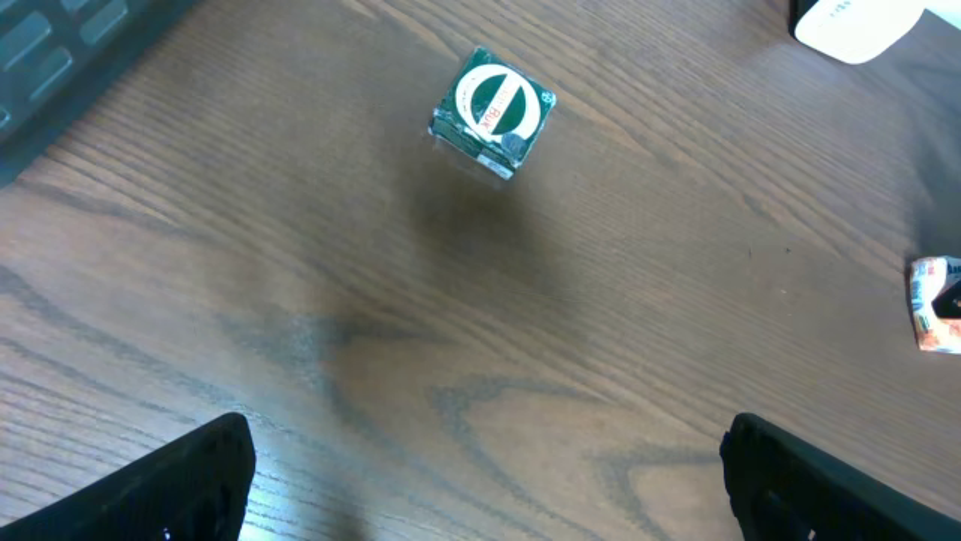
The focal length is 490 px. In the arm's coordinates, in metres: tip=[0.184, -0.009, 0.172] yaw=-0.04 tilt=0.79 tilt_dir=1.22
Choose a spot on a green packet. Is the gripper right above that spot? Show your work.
Green packet: at (496, 105)
Where the gripper would land: (381, 423)
Gap right in the image ≈ 0.054 m
Gap up in the image ≈ 0.191 m
Image right, in the arm's axes = (cos(yaw), sin(yaw)) = (cos(-0.04), sin(-0.04)) = (0.999, -0.040)
Image up, in the arm's axes = (-sin(yaw), cos(yaw)) = (0.040, 0.999)
Move = gap right × image right + gap up × image up = 0.054 × (0.999, -0.040) + 0.191 × (0.040, 0.999) = (0.062, 0.189) m
Goal = tip + move = (0.184, -0.009) + (0.062, 0.189) = (0.246, 0.180) m
Length of the move = √(0.062² + 0.189²) = 0.199 m
Lined up (within 0.02 m)? 0.199 ≥ 0.02, so no
